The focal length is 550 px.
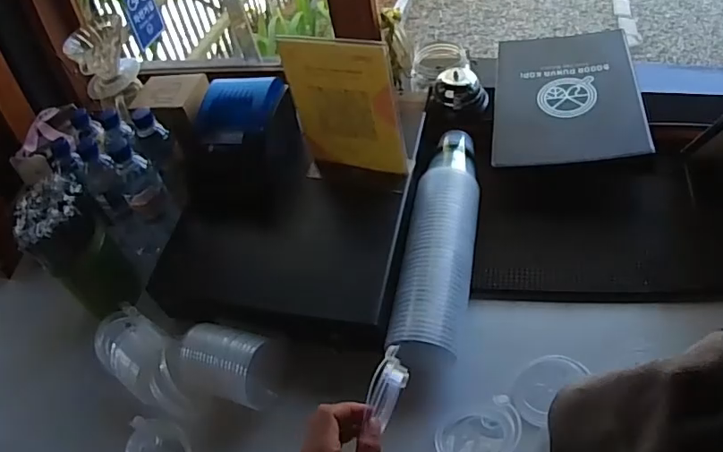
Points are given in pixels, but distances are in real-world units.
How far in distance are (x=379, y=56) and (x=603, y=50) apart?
468mm

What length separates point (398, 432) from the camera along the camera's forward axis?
0.627m

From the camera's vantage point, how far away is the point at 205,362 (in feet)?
2.101

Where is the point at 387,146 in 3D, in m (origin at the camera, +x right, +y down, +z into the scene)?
(0.034, -0.106, 0.733)

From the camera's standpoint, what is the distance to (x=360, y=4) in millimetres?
831

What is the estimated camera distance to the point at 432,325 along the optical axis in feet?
2.090

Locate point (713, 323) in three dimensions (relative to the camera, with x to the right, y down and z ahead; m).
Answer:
(0.457, 0.150, 0.622)

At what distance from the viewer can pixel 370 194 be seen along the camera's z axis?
771 mm

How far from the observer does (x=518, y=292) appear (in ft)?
2.424

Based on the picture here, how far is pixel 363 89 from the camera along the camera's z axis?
26.16 inches

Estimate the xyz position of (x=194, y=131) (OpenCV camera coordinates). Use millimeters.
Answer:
(-250, -129, 784)

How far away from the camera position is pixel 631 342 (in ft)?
2.076

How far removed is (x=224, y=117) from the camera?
76.9cm
